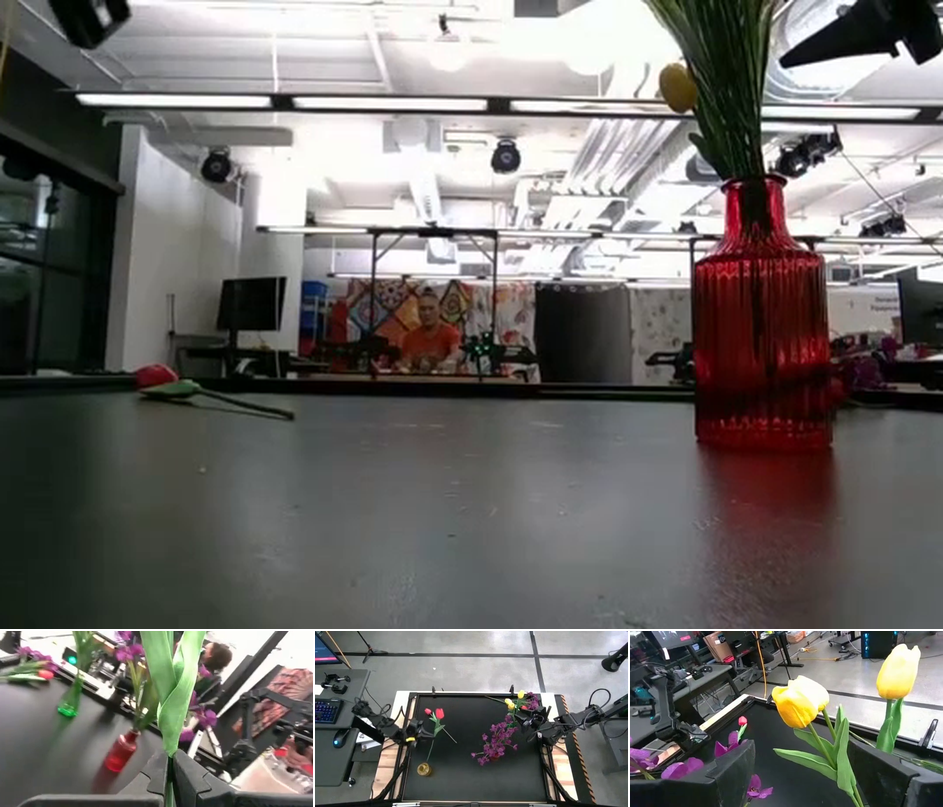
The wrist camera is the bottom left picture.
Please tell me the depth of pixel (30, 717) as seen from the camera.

~0.488 metres

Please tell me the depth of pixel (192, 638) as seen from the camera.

~0.111 metres

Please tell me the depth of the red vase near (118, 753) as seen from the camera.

~0.467 metres

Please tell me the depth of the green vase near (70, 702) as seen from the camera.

~0.555 metres

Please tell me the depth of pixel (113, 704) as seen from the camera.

~0.761 metres

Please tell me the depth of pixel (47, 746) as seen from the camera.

~0.444 metres

